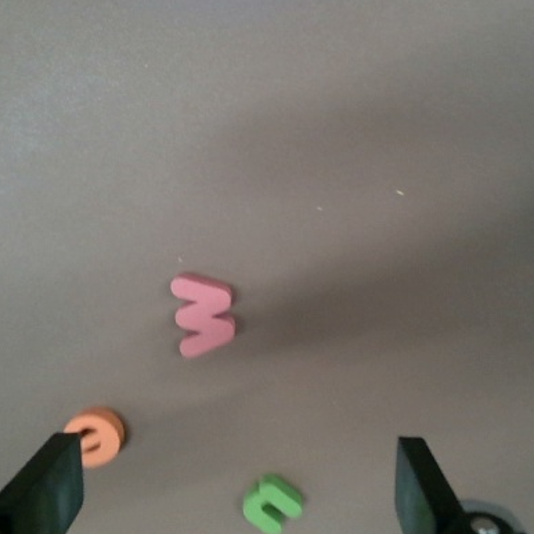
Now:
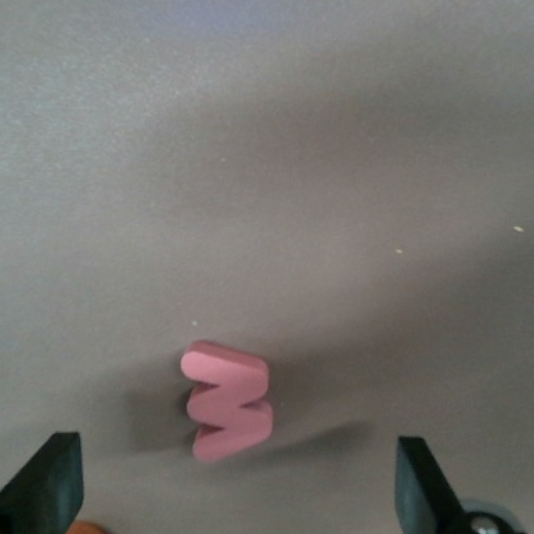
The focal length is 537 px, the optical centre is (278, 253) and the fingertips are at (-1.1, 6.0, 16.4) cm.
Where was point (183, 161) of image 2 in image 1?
[172, 147]
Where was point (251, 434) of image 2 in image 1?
[220, 336]
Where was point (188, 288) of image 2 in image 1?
[175, 235]
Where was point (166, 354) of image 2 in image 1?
[158, 281]
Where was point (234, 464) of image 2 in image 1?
[210, 357]
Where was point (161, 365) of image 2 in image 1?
[156, 289]
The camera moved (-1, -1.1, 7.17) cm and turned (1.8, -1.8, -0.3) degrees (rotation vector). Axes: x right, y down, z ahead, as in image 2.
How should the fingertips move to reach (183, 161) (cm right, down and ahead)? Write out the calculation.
Match in image 1: (172, 147)
Lens distortion: small
Without the rotation = (172, 147) rotated by (-1.8, 1.8, 0.3) degrees = (190, 164)
Disparity in x = 190 − 183 = 7 px, too small to triangulate
Estimated depth ≈ 14.6 cm
Right of the camera = (x − centre x) × depth / focal length = (183 − 278) × 14.6 / 537 = -2.6 cm
Down from the camera = (y − centre y) × depth / focal length = (161 − 253) × 14.6 / 537 = -2.5 cm
From the fingertips = (right, down, depth) − fingertips = (-2.6, -2.5, 14.6) − (-1.1, 6.0, 16.4) = (-1.5, -8.5, -1.8) cm
Between the fingers? no
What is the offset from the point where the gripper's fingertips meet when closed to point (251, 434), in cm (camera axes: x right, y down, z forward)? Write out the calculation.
Match in image 1: (220, 336)
Lens distortion: small
Without the rotation = (220, 336) rotated by (-1.8, 1.8, 0.3) degrees = (236, 353)
Disparity in y = 353 − 434 = -81 px
Pixels from centre = 353 − 253 = 100 px
Depth = (focal length × move down − pixels from centre × move ahead) / disparity = (537 × (-1.1) − 100 × 7.17) / (-81) = (-590.7 − 717) / (-81) = -1307.7 / (-81) = 16.1 cm
Right of the camera = (x − centre x) × depth / focal length = (251 − 278) × 16.1 / 537 = -0.8 cm
Down from the camera = (y − centre y) × depth / focal length = (434 − 253) × 16.1 / 537 = 5.4 cm
From the fingertips = (right, down, depth) − fingertips = (-0.8, 5.4, 16.1) − (-1.1, 6.0, 16.4) = (0.3, -0.6, -0.3) cm
Between the fingers? yes
